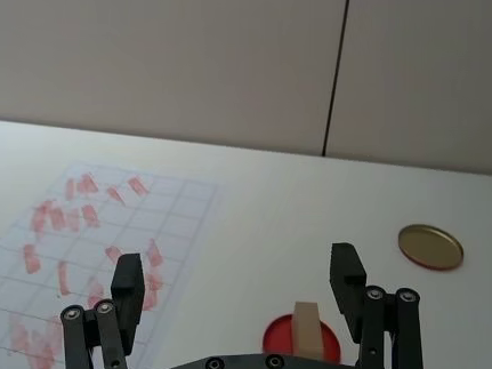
range to the flat round gold disc at (429, 247)	49.0 centimeters.
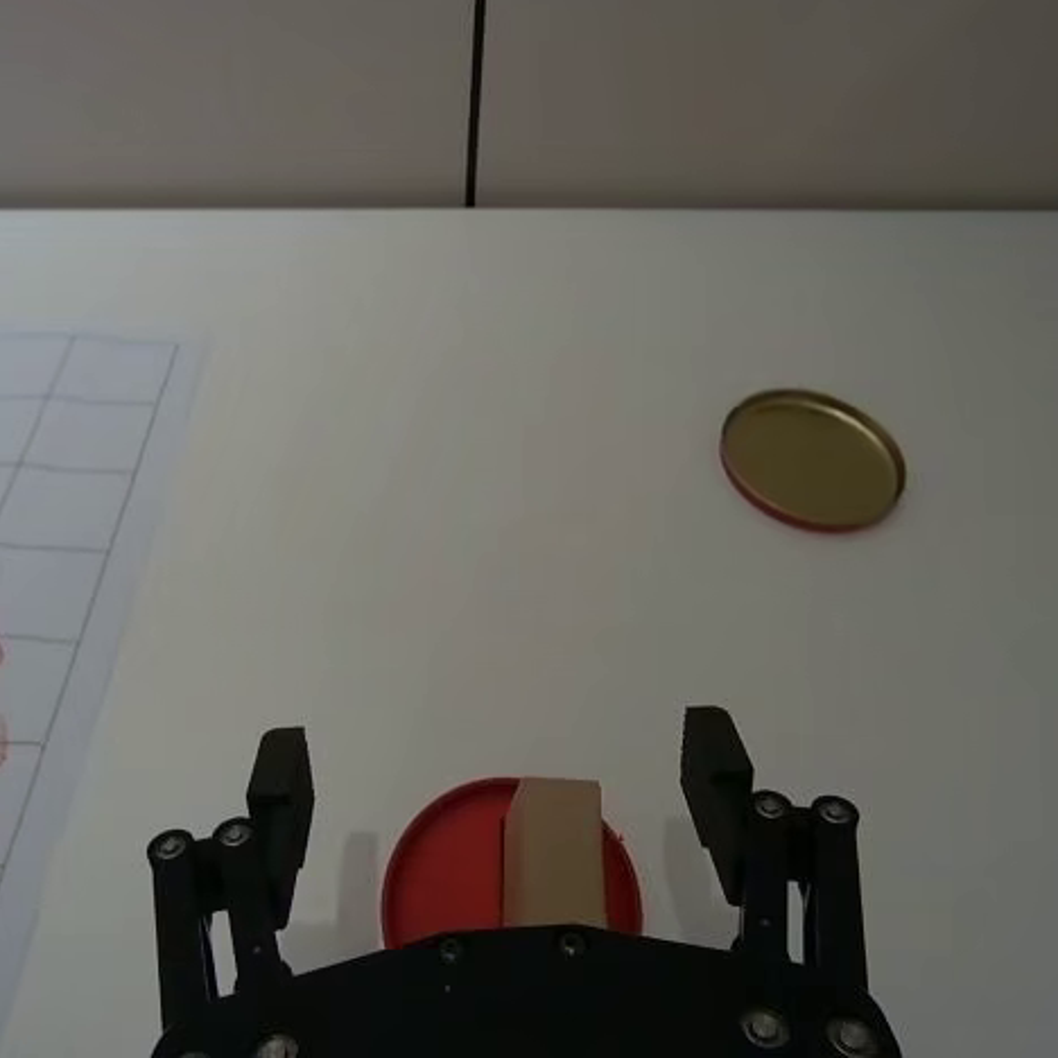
range to the flat gold disc at (812, 457)	33.1 centimeters.
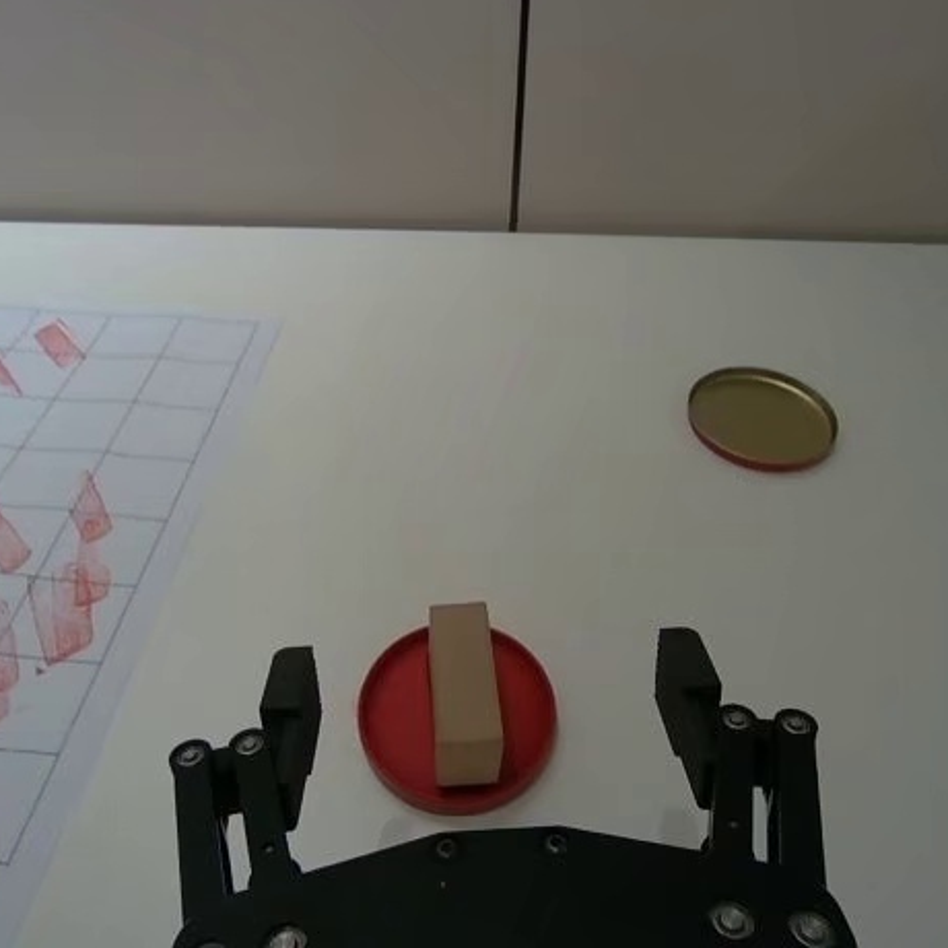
range to the stamp at (466, 691)	25.7 centimeters.
